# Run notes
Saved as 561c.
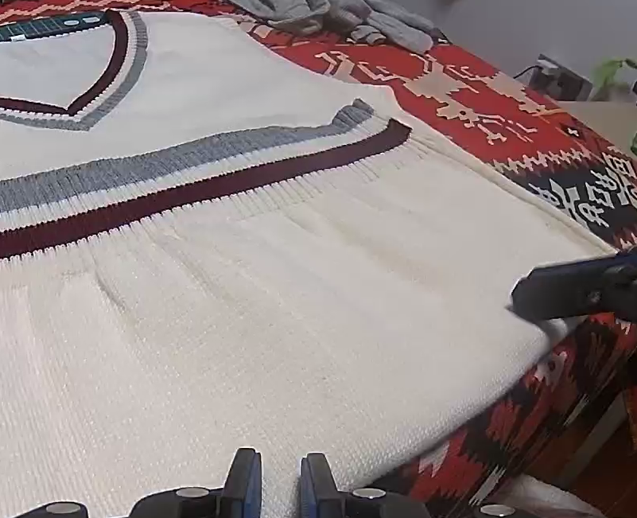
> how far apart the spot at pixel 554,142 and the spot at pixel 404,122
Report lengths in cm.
16.2 cm
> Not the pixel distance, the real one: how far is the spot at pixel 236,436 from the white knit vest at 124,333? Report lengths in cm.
5.3 cm
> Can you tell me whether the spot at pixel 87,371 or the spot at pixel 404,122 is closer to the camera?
the spot at pixel 87,371
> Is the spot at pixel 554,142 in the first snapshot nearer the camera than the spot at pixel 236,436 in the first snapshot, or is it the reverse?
the spot at pixel 236,436 in the first snapshot
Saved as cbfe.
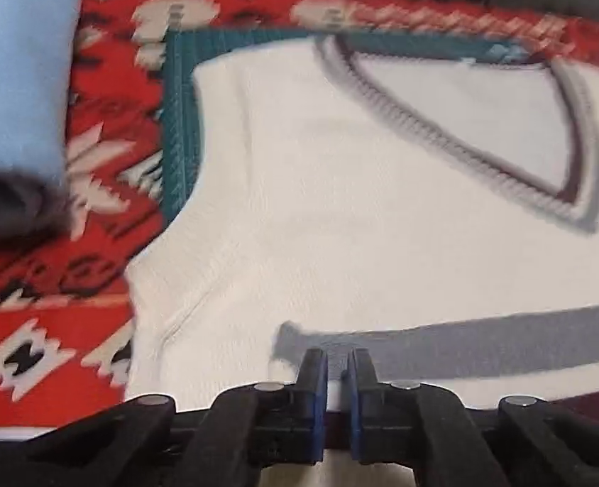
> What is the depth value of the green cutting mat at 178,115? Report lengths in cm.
28.2 cm
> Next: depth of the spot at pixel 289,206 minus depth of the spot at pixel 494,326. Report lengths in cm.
4.1 cm
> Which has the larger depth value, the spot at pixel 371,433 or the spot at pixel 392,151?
the spot at pixel 392,151
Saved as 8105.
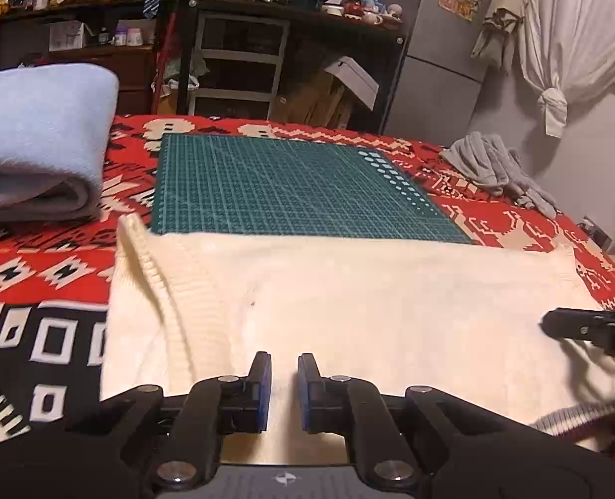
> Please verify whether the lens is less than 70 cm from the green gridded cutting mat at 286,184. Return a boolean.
true
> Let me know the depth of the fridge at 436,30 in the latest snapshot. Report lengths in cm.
143.0 cm
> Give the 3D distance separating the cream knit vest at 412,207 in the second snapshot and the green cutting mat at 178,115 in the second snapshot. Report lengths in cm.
13.9 cm
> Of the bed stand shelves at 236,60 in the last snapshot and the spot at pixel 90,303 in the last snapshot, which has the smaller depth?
the spot at pixel 90,303 in the last snapshot
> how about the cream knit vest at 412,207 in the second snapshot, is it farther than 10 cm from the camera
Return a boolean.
true
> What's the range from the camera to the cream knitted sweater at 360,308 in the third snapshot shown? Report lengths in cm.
21.1 cm
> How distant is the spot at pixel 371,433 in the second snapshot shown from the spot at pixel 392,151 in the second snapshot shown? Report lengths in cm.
19.0 cm
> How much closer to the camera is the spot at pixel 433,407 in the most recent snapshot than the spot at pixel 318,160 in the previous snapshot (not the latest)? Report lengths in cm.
16.9 cm
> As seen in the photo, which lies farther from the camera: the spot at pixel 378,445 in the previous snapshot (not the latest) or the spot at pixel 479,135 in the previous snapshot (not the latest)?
the spot at pixel 479,135 in the previous snapshot (not the latest)
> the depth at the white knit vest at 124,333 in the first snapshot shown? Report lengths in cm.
18.6 cm
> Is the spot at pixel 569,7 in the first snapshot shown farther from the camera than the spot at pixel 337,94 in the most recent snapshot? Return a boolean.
false
